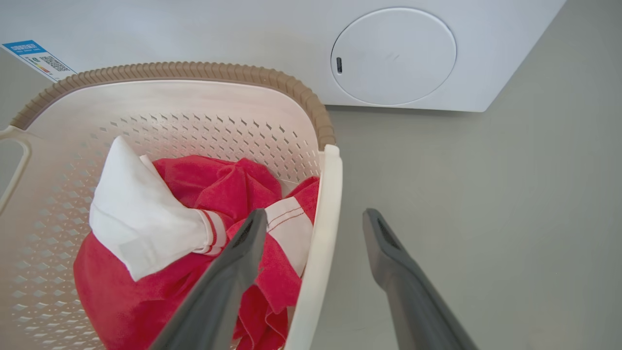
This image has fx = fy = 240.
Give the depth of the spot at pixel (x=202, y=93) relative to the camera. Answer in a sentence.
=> The range from the camera to the spot at pixel (x=202, y=93) is 0.191 m.
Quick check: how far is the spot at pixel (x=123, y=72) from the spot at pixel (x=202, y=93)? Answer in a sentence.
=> Measured point to point, the spot at pixel (x=123, y=72) and the spot at pixel (x=202, y=93) are 0.068 m apart.
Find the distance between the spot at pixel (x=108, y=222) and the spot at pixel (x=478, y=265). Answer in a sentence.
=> The estimated distance from the spot at pixel (x=478, y=265) to the spot at pixel (x=108, y=222) is 0.338 m.
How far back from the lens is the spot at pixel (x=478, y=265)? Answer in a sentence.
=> The distance from the camera to the spot at pixel (x=478, y=265) is 0.238 m.
